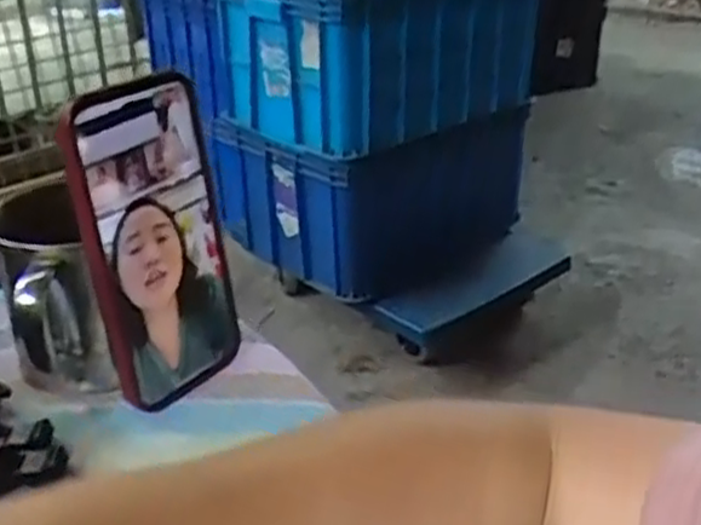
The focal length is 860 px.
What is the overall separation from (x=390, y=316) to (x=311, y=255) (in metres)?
0.216

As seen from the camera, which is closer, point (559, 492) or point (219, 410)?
point (559, 492)

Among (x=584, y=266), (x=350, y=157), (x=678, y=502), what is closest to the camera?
(x=678, y=502)

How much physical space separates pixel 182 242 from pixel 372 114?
1260mm

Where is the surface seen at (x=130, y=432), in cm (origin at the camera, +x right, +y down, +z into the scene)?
(-10.8, 8.3, 42.0)

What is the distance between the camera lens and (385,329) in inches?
76.41

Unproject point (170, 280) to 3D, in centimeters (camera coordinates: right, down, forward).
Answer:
(-9.1, 0.9, 43.2)

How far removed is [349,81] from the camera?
1.579m

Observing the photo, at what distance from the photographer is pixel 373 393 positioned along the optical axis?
6.202 feet

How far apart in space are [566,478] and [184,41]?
2286 mm

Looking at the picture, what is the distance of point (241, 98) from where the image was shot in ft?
6.183

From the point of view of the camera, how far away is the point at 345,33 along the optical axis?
150.4 centimetres

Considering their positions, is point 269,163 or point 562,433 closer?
point 562,433

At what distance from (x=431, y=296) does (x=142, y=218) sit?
1818mm

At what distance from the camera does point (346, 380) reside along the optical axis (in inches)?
74.19

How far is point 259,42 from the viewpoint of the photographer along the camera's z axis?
1724 mm

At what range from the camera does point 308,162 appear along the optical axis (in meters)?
1.733

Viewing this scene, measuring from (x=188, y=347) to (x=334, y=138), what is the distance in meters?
1.241

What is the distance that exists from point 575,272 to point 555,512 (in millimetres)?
2005

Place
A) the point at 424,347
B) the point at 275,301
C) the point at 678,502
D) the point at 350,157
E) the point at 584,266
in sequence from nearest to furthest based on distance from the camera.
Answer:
1. the point at 678,502
2. the point at 350,157
3. the point at 424,347
4. the point at 275,301
5. the point at 584,266

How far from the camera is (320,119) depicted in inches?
64.79

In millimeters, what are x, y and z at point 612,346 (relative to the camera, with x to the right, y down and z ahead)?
(586, 188, 1925)

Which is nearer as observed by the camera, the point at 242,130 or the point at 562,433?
the point at 562,433
